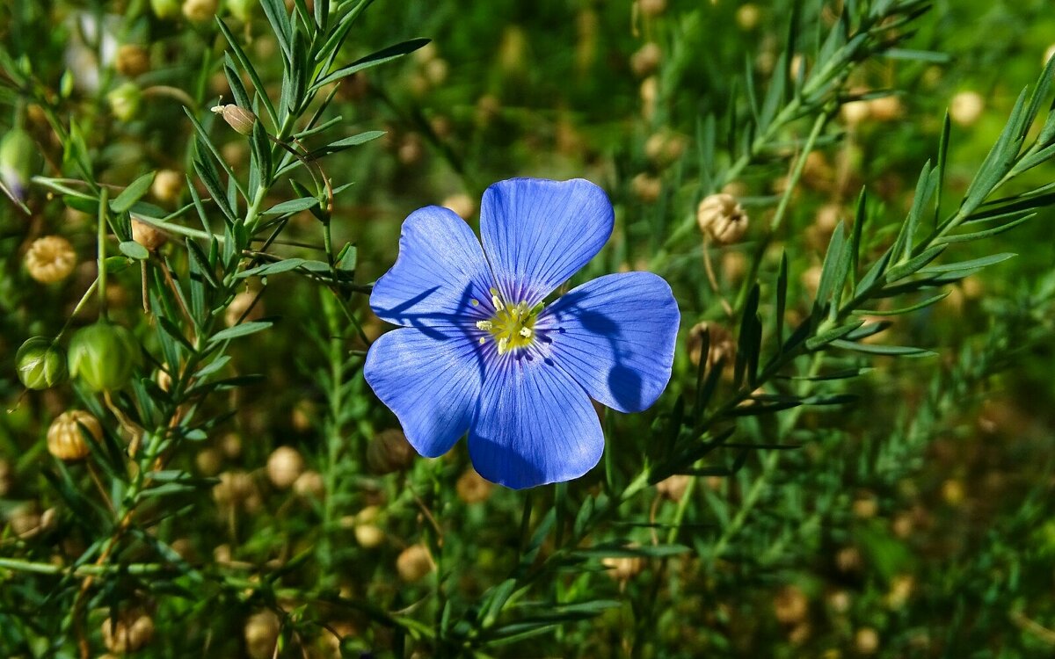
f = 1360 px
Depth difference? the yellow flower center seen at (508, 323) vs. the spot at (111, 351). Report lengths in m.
~0.03 m

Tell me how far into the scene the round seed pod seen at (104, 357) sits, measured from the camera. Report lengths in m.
~0.12 m

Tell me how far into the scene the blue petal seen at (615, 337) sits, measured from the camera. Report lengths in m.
~0.13 m

